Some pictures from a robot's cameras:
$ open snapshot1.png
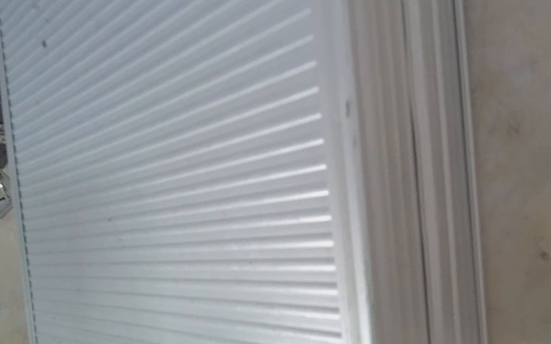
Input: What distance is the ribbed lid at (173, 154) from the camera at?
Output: 127 millimetres
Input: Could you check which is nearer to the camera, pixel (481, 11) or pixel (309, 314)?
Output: Pixel (309, 314)
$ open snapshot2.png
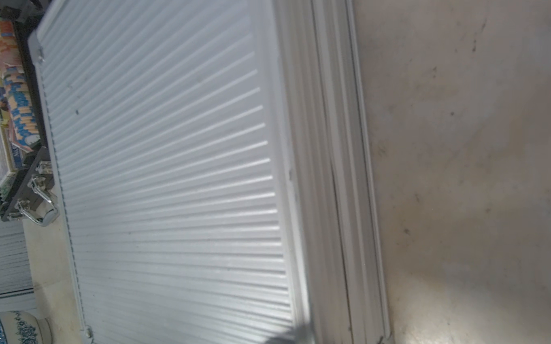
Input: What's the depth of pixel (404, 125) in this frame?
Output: 111 millimetres
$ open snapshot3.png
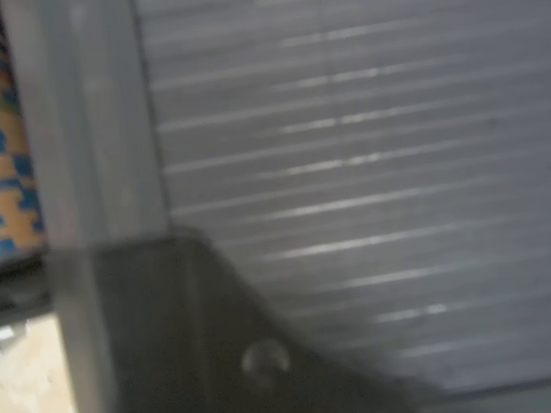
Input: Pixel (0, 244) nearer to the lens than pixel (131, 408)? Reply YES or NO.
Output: NO
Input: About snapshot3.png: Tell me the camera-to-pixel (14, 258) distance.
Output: 97 millimetres
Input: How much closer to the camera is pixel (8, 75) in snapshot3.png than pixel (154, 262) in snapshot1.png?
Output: 39 millimetres
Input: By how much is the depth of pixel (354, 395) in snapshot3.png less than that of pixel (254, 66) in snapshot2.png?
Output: 29 millimetres
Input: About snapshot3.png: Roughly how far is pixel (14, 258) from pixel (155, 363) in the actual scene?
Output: 65 millimetres
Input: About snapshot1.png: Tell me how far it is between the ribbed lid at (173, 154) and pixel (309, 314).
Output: 61 millimetres
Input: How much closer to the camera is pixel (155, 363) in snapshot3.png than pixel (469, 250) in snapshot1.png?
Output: 33 millimetres
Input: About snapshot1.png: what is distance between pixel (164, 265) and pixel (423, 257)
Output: 80 millimetres
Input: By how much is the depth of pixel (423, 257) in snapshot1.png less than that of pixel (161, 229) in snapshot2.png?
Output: 32 millimetres
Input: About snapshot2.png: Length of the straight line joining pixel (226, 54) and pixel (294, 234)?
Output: 55 millimetres
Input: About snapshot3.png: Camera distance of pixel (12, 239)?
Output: 94 millimetres
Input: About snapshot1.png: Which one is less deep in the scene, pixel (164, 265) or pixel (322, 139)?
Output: Pixel (322, 139)
